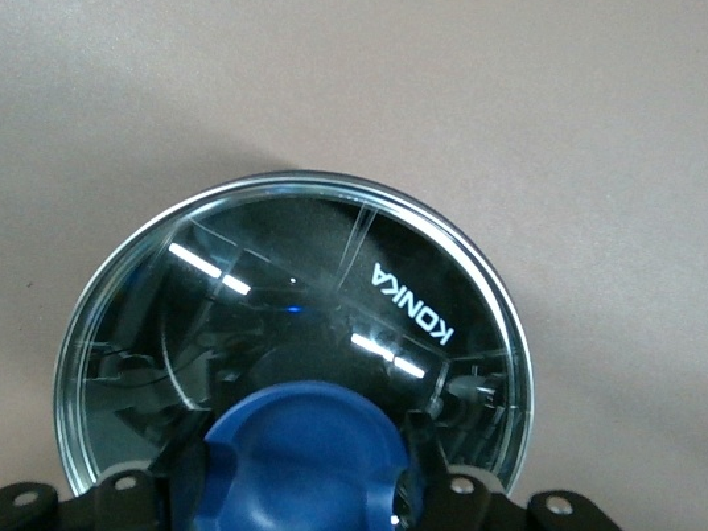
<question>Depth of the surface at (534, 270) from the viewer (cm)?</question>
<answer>about 27.4 centimeters</answer>
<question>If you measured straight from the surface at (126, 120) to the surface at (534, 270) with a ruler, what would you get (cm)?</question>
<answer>about 22.1 centimeters</answer>
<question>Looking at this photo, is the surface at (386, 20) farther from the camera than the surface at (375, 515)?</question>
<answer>yes</answer>
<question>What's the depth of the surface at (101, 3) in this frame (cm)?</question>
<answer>about 23.4 centimeters</answer>
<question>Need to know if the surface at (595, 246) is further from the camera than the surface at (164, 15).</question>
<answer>yes</answer>
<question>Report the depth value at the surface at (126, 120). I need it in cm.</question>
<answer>about 24.4 centimeters</answer>
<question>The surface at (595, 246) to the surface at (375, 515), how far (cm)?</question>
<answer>about 19.7 centimeters</answer>
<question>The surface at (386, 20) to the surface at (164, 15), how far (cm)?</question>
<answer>about 10.6 centimeters</answer>
